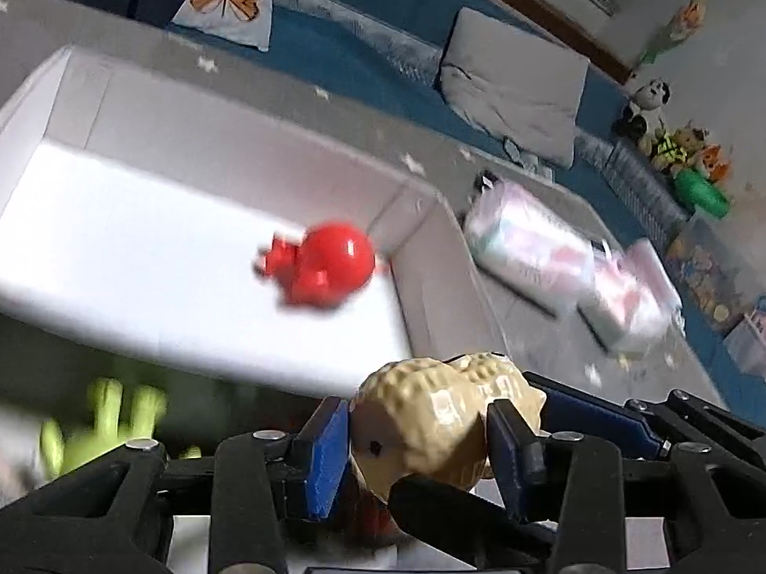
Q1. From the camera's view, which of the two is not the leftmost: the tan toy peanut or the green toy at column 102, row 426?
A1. the tan toy peanut

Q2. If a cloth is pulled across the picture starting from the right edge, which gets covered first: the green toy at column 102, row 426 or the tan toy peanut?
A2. the tan toy peanut

